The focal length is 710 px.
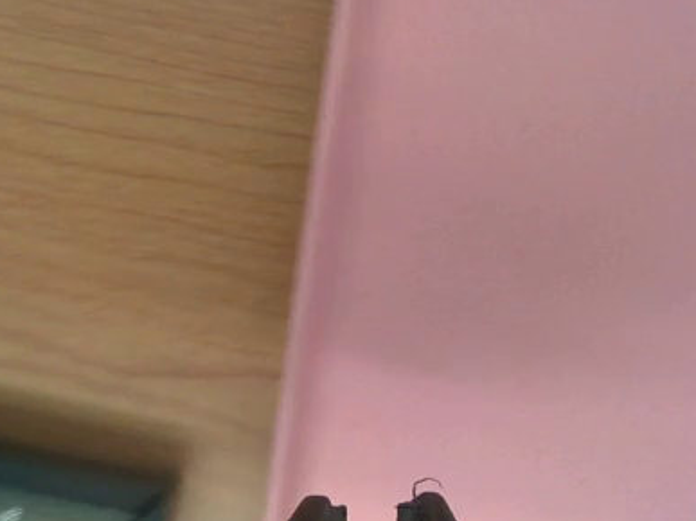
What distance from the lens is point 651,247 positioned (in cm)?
16.0

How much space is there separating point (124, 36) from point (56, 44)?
0.050 feet

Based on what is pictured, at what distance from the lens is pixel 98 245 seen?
0.16 metres

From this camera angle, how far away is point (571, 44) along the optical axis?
0.528 ft

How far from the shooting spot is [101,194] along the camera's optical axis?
0.523 ft

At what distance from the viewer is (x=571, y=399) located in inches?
6.22

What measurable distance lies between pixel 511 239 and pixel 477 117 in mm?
29

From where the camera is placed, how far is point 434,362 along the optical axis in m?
0.16

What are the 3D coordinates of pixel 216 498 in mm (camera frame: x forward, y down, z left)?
(158, 54, 30)

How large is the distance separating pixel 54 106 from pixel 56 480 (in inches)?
3.19

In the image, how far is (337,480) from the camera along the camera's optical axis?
15.6 cm

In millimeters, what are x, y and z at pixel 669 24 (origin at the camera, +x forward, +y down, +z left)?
(162, -55, -74)

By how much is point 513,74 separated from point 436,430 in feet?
0.27

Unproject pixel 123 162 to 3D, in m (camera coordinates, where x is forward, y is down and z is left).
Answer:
(0.160, -0.022, 0.050)

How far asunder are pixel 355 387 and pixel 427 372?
16mm

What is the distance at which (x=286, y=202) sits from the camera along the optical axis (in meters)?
0.16

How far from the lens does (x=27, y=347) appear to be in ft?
0.52

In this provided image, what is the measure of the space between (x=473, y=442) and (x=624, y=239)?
5.8 centimetres
